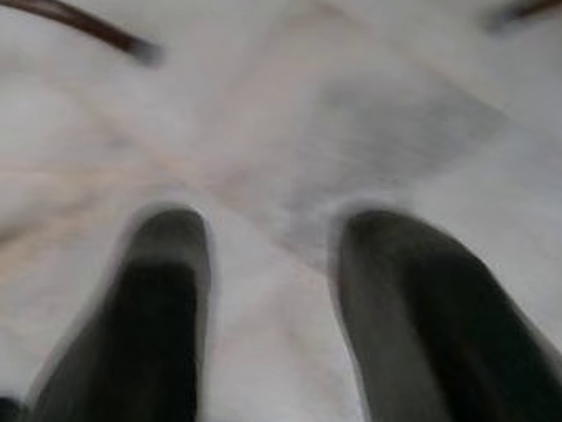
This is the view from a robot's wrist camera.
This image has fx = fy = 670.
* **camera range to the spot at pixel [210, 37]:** 0.779 meters
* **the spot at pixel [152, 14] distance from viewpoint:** 0.780 meters
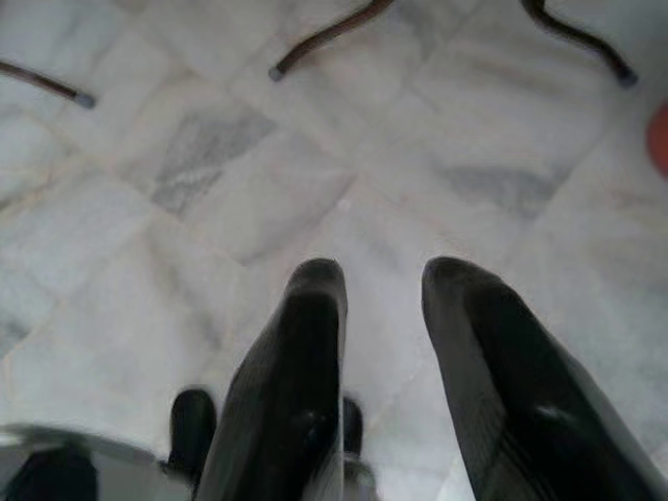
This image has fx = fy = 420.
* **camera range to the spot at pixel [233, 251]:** 0.732 meters
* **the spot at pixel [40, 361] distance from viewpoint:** 0.707 meters
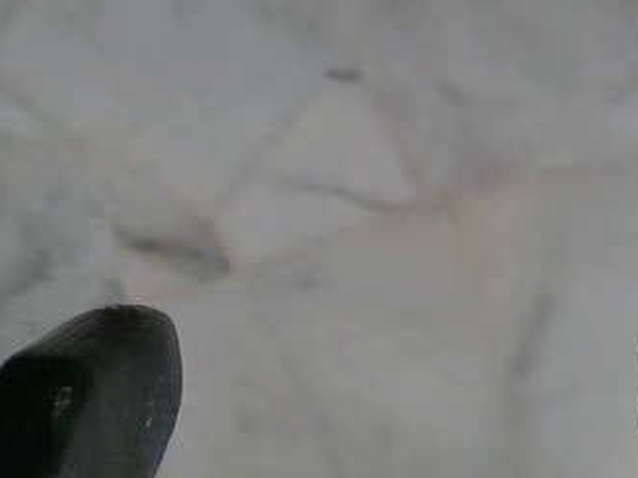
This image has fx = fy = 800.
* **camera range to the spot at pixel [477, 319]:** 0.744 meters
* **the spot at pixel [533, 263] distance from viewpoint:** 0.765 meters
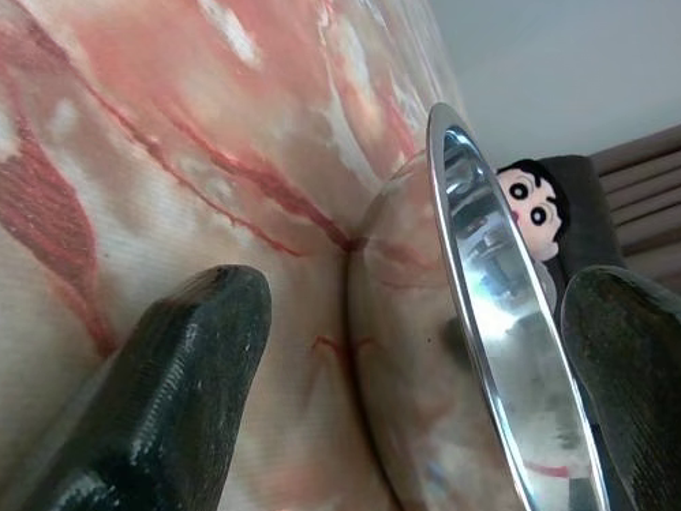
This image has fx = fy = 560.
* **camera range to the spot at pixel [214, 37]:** 0.158 meters
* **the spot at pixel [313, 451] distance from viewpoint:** 0.132 meters
